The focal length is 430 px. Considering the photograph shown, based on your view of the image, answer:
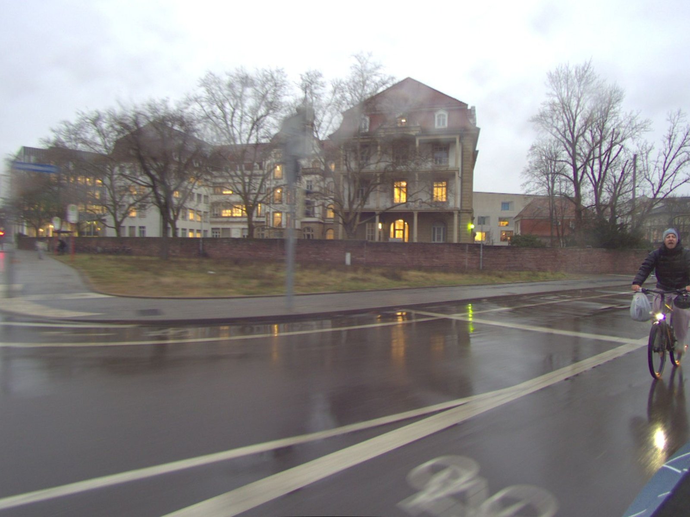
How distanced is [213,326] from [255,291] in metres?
4.70

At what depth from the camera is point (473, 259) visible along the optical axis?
38.3m

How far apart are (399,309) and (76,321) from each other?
796cm

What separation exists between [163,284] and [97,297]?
2.42 m

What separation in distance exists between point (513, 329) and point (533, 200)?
77.0 metres

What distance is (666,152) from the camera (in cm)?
4186

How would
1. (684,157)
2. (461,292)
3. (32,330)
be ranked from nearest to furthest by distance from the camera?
(32,330) < (461,292) < (684,157)

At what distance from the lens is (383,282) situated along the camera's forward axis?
17893 millimetres

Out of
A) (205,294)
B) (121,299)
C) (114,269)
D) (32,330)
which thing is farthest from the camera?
(114,269)

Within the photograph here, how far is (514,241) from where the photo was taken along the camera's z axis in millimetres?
39121

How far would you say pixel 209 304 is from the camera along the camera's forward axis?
11047mm

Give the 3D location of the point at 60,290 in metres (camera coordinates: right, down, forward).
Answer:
(-8.36, 0.91, 12.37)

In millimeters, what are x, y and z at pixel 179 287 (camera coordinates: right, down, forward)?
(-5306, 880, 13560)

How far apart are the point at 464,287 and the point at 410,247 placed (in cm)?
2072

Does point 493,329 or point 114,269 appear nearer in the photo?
point 493,329

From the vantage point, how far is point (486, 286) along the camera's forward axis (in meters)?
19.3

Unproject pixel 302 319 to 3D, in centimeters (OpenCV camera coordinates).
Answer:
(-104, 143, 1051)

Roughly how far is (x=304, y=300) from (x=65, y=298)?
20.8 ft

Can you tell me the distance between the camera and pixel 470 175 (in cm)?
5021

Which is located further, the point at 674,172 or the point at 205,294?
the point at 674,172

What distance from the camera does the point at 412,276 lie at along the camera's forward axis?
2070 centimetres

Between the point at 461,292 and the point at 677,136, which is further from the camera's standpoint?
the point at 677,136

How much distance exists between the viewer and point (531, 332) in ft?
29.4
